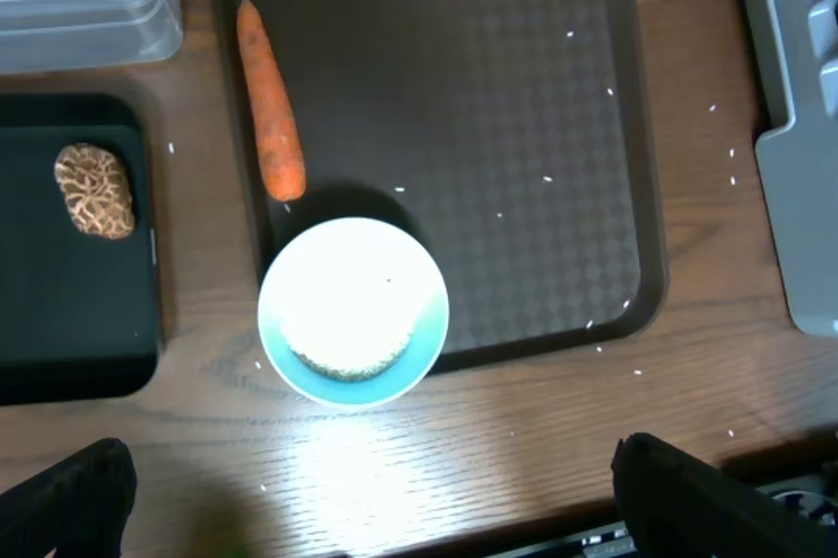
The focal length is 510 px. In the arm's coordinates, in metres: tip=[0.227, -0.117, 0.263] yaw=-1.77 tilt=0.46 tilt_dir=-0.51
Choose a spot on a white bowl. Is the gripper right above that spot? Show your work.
White bowl: at (356, 259)
Spot straight below the gripper: (317, 322)
Error right in the image ≈ 0.026 m
Error up in the image ≈ 0.044 m
Image right, in the arm's axes = (cos(yaw), sin(yaw)) = (cos(-1.77), sin(-1.77)) = (-0.198, -0.980)
Image up, in the arm's axes = (-sin(yaw), cos(yaw)) = (0.980, -0.198)
Move = error right × image right + error up × image up = 0.026 × (-0.198, -0.980) + 0.044 × (0.980, -0.198) = (0.038, -0.034) m
Target = tip + move = (0.227, -0.117) + (0.038, -0.034) = (0.265, -0.151) m
Distance to move = √(0.038² + (-0.034)²) = 0.051 m
Lined up (within 0.02 m)? 0.051 ≥ 0.02, so no
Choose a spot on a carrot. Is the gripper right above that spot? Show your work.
Carrot: at (279, 146)
Spot straight below the gripper: (317, 322)
Error right in the image ≈ -0.026 m
Error up in the image ≈ 0.116 m
Image right, in the arm's axes = (cos(yaw), sin(yaw)) = (cos(-1.77), sin(-1.77)) = (-0.198, -0.980)
Image up, in the arm's axes = (-sin(yaw), cos(yaw)) = (0.980, -0.198)
Move = error right × image right + error up × image up = -0.026 × (-0.198, -0.980) + 0.116 × (0.980, -0.198) = (0.119, 0.003) m
Target = tip + move = (0.227, -0.117) + (0.119, 0.003) = (0.346, -0.114) m
Distance to move = √(0.119² + 0.003²) = 0.119 m
Lined up (within 0.02 m)? 0.119 ≥ 0.02, so no
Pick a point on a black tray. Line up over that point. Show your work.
Black tray: at (14, 304)
Spot straight below the gripper: (317, 322)
Error right in the image ≈ -0.200 m
Error up in the image ≈ 0.011 m
Image right, in the arm's axes = (cos(yaw), sin(yaw)) = (cos(-1.77), sin(-1.77)) = (-0.198, -0.980)
Image up, in the arm's axes = (-sin(yaw), cos(yaw)) = (0.980, -0.198)
Move = error right × image right + error up × image up = -0.200 × (-0.198, -0.980) + 0.011 × (0.980, -0.198) = (0.050, 0.194) m
Target = tip + move = (0.227, -0.117) + (0.050, 0.194) = (0.277, 0.077) m
Distance to move = √(0.050² + 0.194²) = 0.200 m
Lined up to begin with (within 0.02 m)? 0.200 ≥ 0.02, so no
